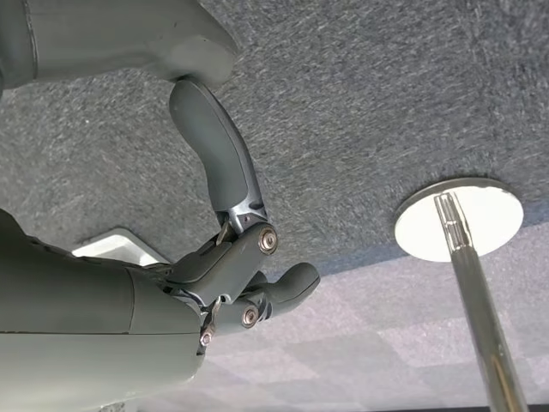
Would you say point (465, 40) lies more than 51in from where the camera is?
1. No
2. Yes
1
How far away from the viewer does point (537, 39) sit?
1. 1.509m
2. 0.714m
2
